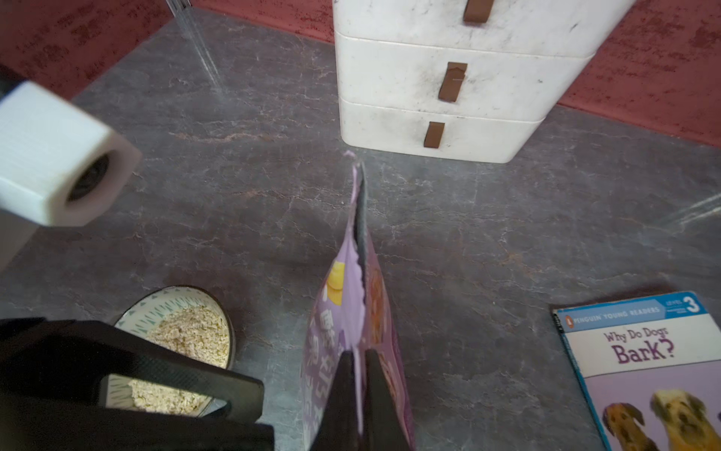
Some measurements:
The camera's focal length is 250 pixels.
Prompt: If you measured from the camera, how much farther would the spot at (654, 143) be than the small round pale greenish-white bowl at pixel (172, 300)? Report lengths in meters. Roughly is fine.
Response: about 0.15 metres

Prompt: Estimate the true distance between the small round pale greenish-white bowl at pixel (172, 300) and the spot at (213, 277). Report lengths in meters. Roughly is fine.
Response: about 0.06 metres

Prompt: Depth check: is the spot at (524, 370) in front of the spot at (546, 280) from the camera's point of view? True or false?
Response: true

Prompt: Is the camera more than 0.1 metres away from the spot at (213, 277)? True or false?
Response: true

Prompt: Going by depth from the camera, is the spot at (280, 286) the nearer one relative to the spot at (195, 170)? True or false?
Response: true

Prompt: How far into the scene is the spot at (402, 84), counting from the camera? Report lengths in meters. Roughly is fine.
Response: about 0.30 metres

Prompt: How far is the spot at (280, 286) to the spot at (524, 370)? Report lengths in meters. Roughly is fine.
Response: about 0.28 metres

Prompt: How far apart, point to point, are the spot at (195, 170) and the spot at (546, 280)? Report lengths in meters. Roughly is fine.
Response: about 0.50 metres

